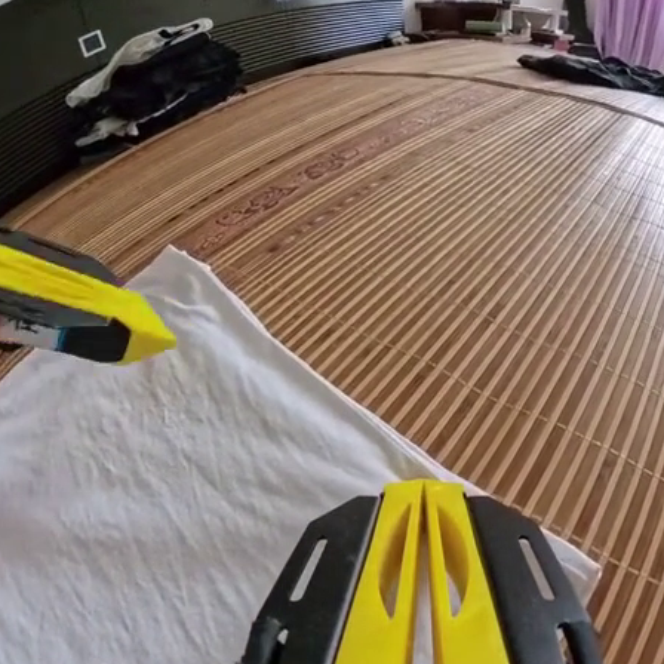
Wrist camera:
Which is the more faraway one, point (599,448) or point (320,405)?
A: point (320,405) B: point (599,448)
A
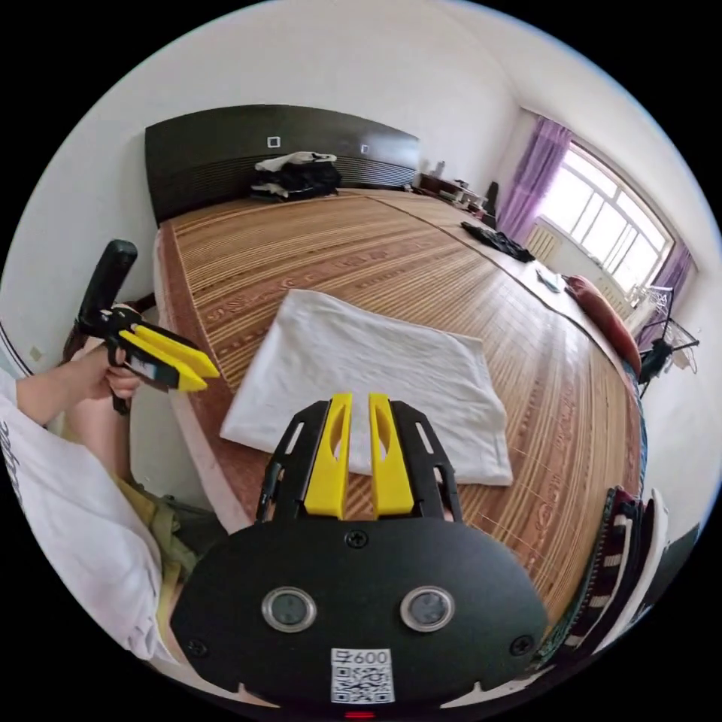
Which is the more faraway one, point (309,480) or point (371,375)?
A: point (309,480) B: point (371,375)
B
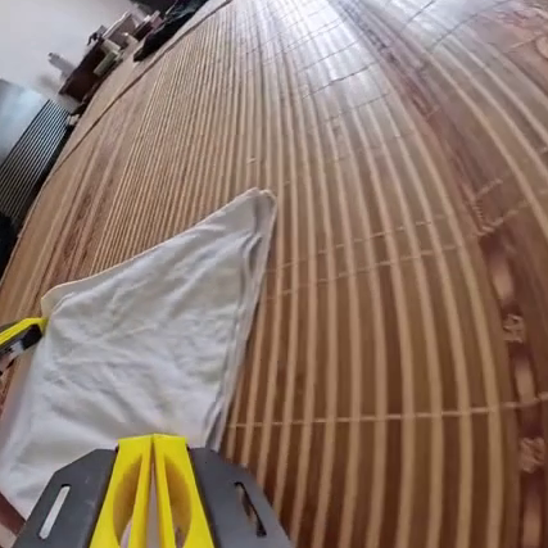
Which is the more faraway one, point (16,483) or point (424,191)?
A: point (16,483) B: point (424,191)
A
